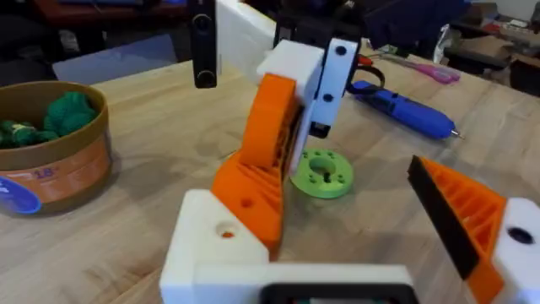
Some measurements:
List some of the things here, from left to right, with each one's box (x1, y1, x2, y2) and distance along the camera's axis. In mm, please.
1. brown round container: [0, 81, 111, 214]; 308 mm
2. green yarn: [0, 92, 97, 149]; 337 mm
3. green plastic disc: [290, 149, 354, 198]; 435 mm
4. blue electric screwdriver: [354, 81, 462, 139]; 532 mm
5. pink scissors: [381, 54, 461, 84]; 777 mm

